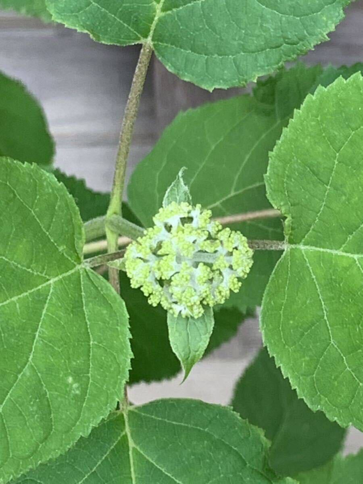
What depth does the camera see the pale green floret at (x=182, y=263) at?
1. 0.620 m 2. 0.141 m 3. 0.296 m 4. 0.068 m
3
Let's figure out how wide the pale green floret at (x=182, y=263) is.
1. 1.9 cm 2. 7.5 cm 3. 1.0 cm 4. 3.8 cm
4
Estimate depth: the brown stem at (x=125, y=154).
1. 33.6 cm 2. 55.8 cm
1
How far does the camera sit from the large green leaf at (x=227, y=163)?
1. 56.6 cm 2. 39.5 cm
2
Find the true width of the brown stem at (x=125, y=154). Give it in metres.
0.003 m
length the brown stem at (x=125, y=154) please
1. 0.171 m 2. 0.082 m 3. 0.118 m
2
